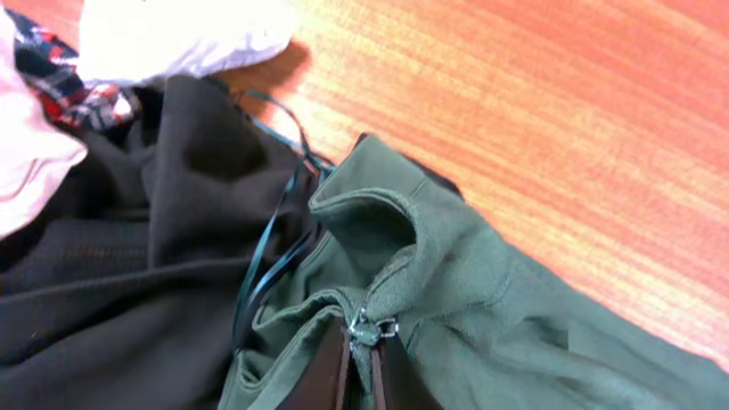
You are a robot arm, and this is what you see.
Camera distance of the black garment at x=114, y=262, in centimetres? 16.2 centimetres
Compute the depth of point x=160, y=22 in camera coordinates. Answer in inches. 7.3 inches
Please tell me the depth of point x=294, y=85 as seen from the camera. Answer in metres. 0.269 metres
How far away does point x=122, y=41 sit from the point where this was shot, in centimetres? 17.5 centimetres
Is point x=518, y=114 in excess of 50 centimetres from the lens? no
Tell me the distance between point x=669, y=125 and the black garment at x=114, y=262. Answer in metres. 0.395 metres
